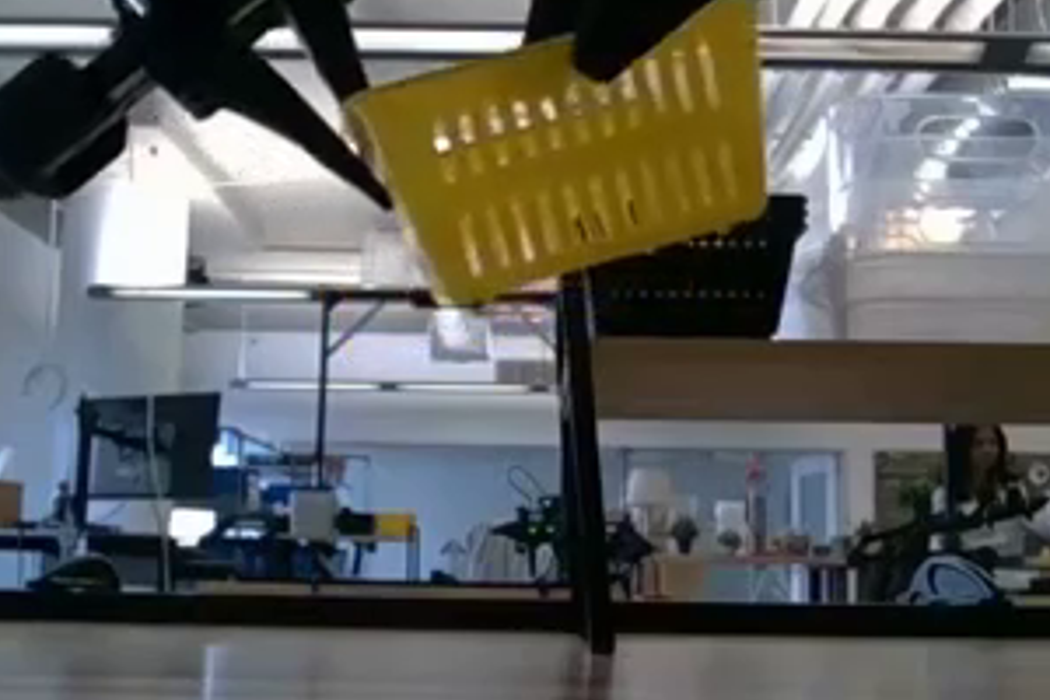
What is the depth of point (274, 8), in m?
0.448
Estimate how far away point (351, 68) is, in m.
0.370
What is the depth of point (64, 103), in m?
0.350
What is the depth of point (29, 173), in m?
0.352
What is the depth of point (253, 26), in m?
0.448
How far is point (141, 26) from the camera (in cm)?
37.2
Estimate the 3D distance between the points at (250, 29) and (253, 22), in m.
0.003
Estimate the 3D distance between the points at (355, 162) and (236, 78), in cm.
4.6
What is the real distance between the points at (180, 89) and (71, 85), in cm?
3.2
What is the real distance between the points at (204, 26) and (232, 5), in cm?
2.1
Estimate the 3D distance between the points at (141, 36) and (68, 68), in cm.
2.5
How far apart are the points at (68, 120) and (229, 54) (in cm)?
5.3
